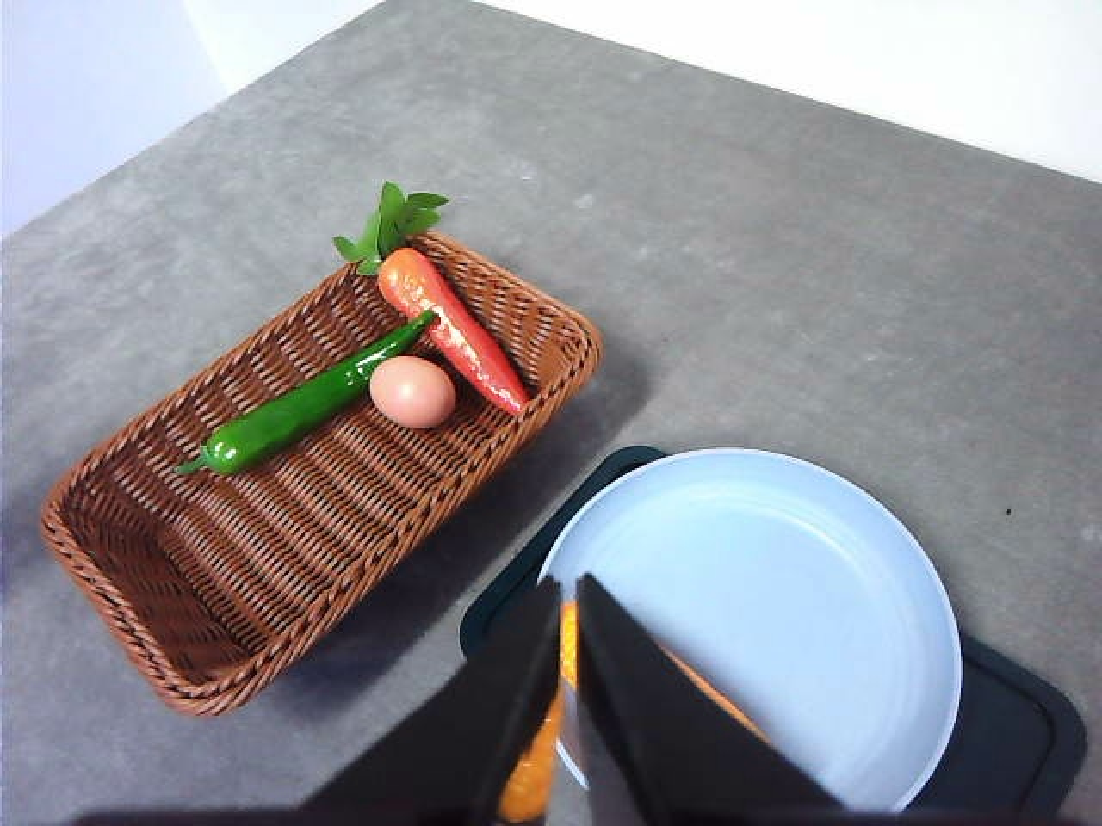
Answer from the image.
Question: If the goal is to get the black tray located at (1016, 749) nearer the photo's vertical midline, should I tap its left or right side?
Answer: right

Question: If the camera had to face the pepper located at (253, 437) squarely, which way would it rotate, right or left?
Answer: left

